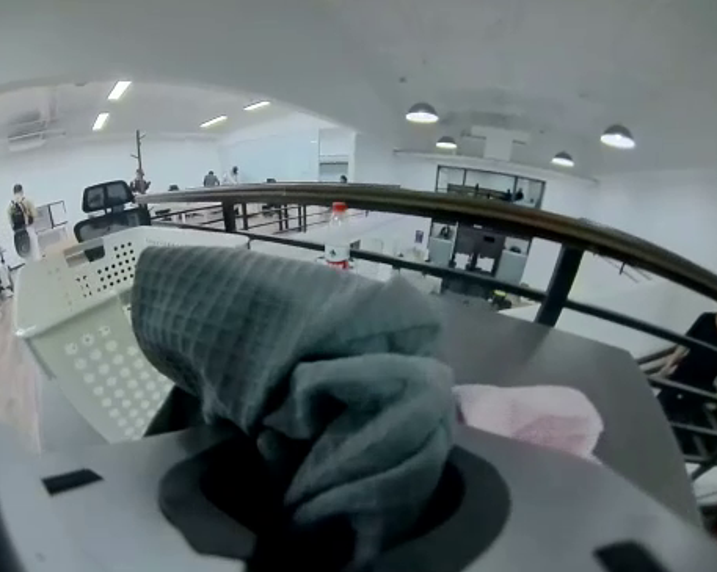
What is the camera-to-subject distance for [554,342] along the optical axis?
0.474 meters

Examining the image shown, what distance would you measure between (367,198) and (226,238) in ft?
1.809

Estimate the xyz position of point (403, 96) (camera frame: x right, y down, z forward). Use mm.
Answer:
(1003, -3902, 4148)

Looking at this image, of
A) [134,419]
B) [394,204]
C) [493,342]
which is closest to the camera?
[134,419]

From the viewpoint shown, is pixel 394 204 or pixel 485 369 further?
pixel 394 204

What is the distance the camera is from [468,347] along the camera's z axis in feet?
1.505

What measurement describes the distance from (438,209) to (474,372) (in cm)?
46.4

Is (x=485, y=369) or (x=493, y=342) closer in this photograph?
(x=485, y=369)

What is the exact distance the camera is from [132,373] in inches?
6.04

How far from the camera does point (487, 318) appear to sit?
1.865ft

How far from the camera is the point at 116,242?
1.071 ft

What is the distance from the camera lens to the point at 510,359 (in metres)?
0.421

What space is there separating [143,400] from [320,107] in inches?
171.47

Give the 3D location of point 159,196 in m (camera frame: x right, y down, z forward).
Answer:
(-1.462, -0.681, 1.358)

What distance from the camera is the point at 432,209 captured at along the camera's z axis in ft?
2.210

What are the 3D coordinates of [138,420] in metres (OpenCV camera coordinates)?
(-0.217, 0.136, 0.159)

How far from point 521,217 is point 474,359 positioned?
16.35 inches

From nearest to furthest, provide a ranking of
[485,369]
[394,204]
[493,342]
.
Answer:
[485,369]
[493,342]
[394,204]

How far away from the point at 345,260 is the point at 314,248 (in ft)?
1.235

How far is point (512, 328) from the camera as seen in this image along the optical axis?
529 mm

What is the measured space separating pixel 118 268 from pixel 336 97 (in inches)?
174.85

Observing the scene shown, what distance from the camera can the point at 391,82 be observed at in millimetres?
3705
